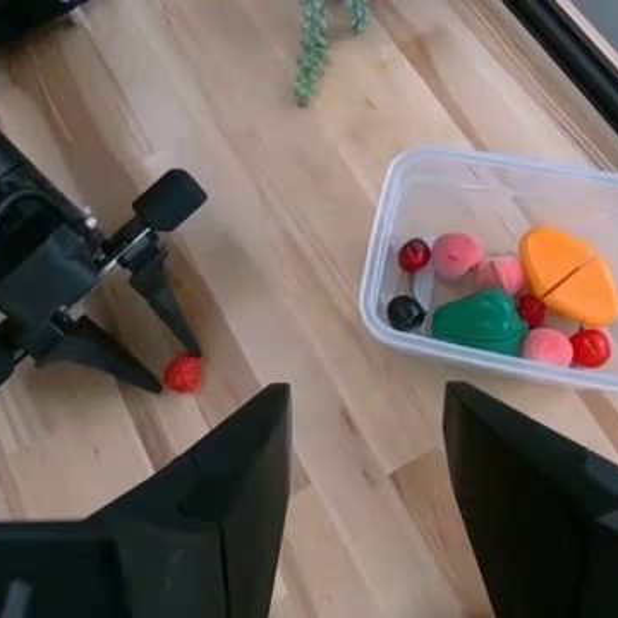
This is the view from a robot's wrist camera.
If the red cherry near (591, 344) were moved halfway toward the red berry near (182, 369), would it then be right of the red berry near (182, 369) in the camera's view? yes
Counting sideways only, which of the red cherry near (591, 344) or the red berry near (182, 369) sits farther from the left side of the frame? the red cherry
